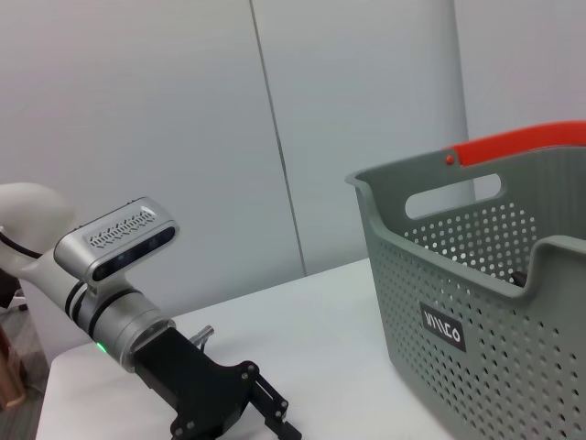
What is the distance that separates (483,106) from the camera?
833mm

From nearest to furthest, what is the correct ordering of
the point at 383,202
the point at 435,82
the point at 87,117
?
the point at 383,202 → the point at 87,117 → the point at 435,82

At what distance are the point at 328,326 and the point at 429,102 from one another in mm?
428

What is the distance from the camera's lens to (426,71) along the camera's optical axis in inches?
34.81

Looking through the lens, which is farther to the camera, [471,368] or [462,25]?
[462,25]

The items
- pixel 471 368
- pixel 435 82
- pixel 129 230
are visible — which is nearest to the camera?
pixel 471 368

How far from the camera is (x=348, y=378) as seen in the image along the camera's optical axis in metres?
0.557

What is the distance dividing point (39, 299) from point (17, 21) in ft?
1.211

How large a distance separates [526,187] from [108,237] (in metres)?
0.424

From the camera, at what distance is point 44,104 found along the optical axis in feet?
2.415

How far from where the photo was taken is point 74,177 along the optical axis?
76.7cm

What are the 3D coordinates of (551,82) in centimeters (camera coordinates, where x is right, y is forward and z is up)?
(31.0, 68.7, 17.1)

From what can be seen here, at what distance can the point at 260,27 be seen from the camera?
0.797 metres

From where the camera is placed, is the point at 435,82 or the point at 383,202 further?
the point at 435,82

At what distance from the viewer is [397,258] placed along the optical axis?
44.0 centimetres

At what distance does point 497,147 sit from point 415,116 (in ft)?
1.067

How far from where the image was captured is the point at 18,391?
1957 mm

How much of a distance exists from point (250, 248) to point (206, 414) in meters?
0.442

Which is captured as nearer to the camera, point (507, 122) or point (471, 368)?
point (471, 368)

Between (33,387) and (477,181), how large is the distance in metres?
1.824

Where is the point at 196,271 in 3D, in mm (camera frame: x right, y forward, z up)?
(-157, 849, -76)

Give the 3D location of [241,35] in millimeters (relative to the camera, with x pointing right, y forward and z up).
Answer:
(-82, 792, 265)

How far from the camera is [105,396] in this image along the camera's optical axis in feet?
2.047
